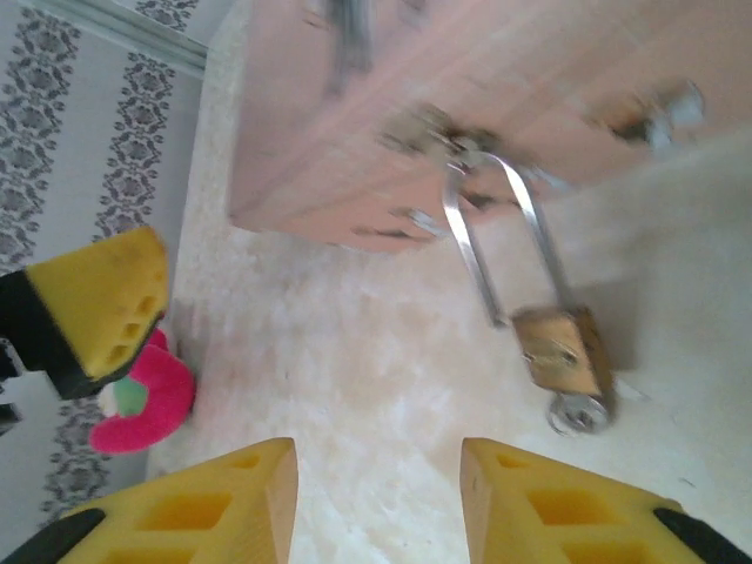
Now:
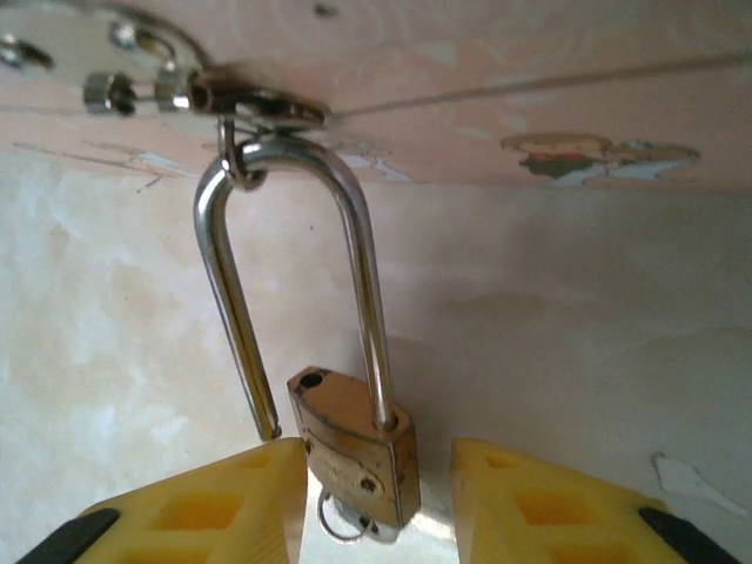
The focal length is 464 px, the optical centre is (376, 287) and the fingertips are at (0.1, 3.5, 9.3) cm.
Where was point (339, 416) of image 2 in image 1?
[537, 319]
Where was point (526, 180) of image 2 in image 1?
[637, 154]
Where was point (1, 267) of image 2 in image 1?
[335, 331]
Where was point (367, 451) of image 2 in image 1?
[556, 327]
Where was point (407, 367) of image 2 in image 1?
[597, 302]
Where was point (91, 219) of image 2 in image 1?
[383, 284]
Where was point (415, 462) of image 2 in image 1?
[599, 340]
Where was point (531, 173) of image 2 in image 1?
[635, 145]
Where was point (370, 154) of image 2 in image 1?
[533, 165]
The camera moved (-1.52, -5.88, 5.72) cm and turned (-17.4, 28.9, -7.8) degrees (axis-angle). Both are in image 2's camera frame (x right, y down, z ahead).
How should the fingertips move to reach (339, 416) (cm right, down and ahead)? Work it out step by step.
Same point in image 1: (537, 319)
Lens distortion: small
Corrected for the turn = (537, 319) rotated by (17.4, -28.9, 7.8) degrees = (300, 180)
Shift in y = 180 - 416 = -236 px
Pixels from centre = 180 - 287 = -107 px
Depth = (focal length * move down - pixels from centre * move ahead) / shift = (464 * (-5.88) - (-107) * 5.72) / (-236) = (-2728.32 - (-612.04)) / (-236) = -2116.28 / (-236) = 9.0 cm
Right of the camera = (x - centre x) * depth / focal length = (339 - 376) * 9.0 / 464 = -0.7 cm
Down from the camera = (y - centre y) * depth / focal length = (416 - 287) * 9.0 / 464 = 2.5 cm
From the fingertips = (right, down, depth) - fingertips = (-0.7, 2.5, 9.0) - (0.1, 3.5, 9.3) = (-0.8, -1.0, -0.3) cm
Between the fingers? maybe
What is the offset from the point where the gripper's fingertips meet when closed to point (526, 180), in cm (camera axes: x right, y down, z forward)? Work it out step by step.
Same point in image 1: (637, 154)
Lens distortion: small
Corrected for the turn = (637, 154) rotated by (17.4, -28.9, 7.8) degrees = (417, 37)
Shift in y = 37 - 180 = -143 px
Pixels from centre = 37 - 287 = -250 px
Depth = (focal length * move down - pixels from centre * move ahead) / shift = (464 * (-5.88) - (-250) * 5.72) / (-143) = (-2728.32 - (-1430)) / (-143) = -1298.32 / (-143) = 9.1 cm
Right of the camera = (x - centre x) * depth / focal length = (526 - 376) * 9.1 / 464 = 2.9 cm
Down from the camera = (y - centre y) * depth / focal length = (180 - 287) * 9.1 / 464 = -2.1 cm
From the fingertips = (right, down, depth) - fingertips = (2.9, -2.1, 9.1) - (0.1, 3.5, 9.3) = (2.8, -5.6, -0.2) cm
Between the fingers? no
